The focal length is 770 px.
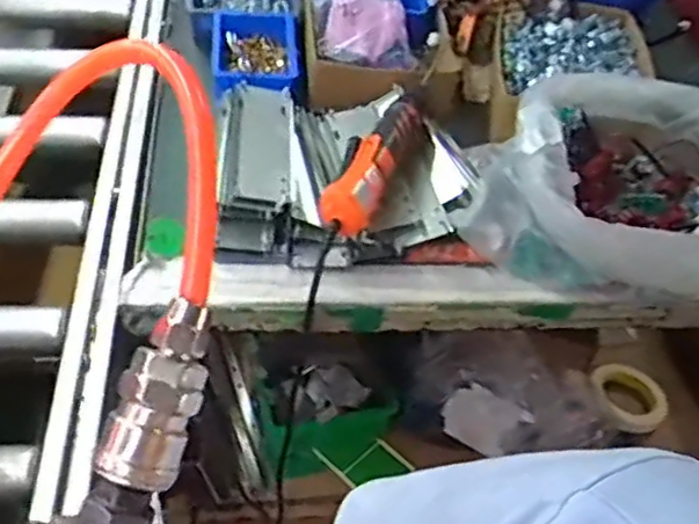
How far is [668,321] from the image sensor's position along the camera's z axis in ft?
2.557

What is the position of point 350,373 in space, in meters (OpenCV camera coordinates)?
(0.002, 0.148, 1.021)

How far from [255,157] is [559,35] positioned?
1.556ft

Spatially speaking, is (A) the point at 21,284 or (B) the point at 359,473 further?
(A) the point at 21,284

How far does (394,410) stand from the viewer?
1.040 m

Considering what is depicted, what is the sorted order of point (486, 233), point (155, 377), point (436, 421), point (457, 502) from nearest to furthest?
point (155, 377) → point (457, 502) → point (486, 233) → point (436, 421)

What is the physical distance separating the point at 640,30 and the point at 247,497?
0.820 metres

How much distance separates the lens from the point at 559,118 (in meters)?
0.794

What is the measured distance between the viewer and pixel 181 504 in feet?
3.193

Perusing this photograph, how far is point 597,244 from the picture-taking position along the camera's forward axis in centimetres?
72.0

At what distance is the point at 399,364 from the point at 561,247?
0.345 metres

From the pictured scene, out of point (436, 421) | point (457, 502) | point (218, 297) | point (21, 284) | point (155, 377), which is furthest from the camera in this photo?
point (21, 284)

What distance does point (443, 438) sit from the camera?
41.48 inches

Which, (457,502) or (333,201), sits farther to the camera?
(333,201)

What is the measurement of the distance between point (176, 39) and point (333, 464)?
60.2cm

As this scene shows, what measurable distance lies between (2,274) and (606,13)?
1.065 meters

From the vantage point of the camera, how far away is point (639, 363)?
1124 millimetres

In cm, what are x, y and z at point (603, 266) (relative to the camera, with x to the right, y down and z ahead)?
(24.3, 0.4, 73.6)

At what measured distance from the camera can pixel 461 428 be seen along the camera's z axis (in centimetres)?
103.1

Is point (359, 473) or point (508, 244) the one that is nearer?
point (508, 244)

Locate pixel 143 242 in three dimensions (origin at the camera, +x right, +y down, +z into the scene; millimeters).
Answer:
(-203, -19, 759)

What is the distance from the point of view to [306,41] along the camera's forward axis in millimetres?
961

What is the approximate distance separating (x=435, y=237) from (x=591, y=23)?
461mm
